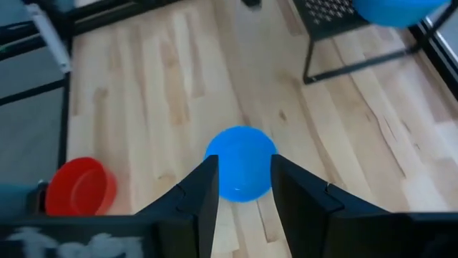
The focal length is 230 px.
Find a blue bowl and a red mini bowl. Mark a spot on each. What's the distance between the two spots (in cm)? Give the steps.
Blue bowl: pixel (244, 147), depth ≈ 40.5 cm
Red mini bowl: pixel (81, 188), depth ≈ 44.4 cm
Gap in the image plane ≈ 31.9 cm
Depth gap = 44.4 − 40.5 = 3.9 cm
Total distance = √(gap in the image plane² + depth gap²) = √(31.9² + 3.9²) = 32.1 cm
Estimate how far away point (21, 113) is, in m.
1.628
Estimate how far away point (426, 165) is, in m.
0.356
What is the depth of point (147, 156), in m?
0.448
